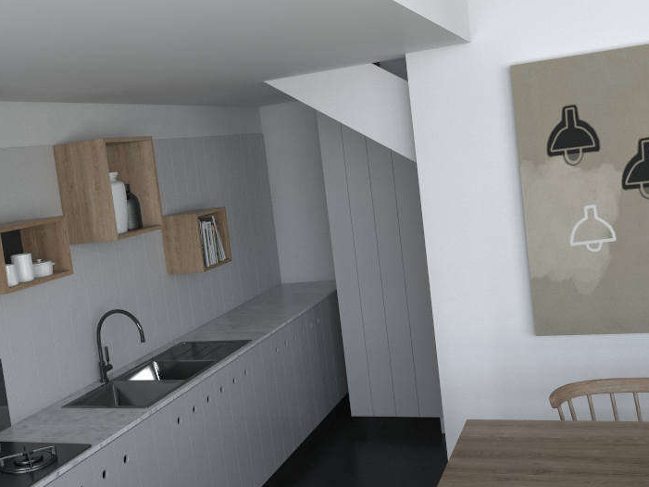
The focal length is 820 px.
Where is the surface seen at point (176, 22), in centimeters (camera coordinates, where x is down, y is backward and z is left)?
(-61, -221, 41)

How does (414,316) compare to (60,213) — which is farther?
(414,316)

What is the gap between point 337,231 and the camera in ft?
17.6

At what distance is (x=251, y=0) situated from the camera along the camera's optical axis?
205cm

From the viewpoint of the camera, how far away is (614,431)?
271 centimetres

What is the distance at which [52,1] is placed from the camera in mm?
1736

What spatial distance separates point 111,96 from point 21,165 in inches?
24.6

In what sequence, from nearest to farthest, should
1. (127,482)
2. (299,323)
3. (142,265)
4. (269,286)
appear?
(127,482)
(142,265)
(299,323)
(269,286)

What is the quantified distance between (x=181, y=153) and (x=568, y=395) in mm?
2916

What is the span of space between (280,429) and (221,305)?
3.38 ft

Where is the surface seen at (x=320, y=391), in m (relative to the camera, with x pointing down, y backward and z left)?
(0.99, -5.49, 0.03)

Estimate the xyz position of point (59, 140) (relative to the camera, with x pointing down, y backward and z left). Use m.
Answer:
(-0.51, -3.90, 1.30)

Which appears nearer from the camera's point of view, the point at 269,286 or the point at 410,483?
the point at 410,483

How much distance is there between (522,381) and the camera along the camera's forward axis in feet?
12.9

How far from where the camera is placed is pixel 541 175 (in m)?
3.72

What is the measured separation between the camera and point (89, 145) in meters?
3.76

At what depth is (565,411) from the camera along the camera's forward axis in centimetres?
389

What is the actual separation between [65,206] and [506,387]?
2.27 m

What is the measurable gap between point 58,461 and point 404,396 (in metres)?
2.91

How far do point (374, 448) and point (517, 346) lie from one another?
1.63 metres

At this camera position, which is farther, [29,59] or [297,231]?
[297,231]

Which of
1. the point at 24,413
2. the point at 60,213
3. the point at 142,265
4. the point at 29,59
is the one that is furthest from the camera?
the point at 142,265

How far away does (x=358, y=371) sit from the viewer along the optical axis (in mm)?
5473
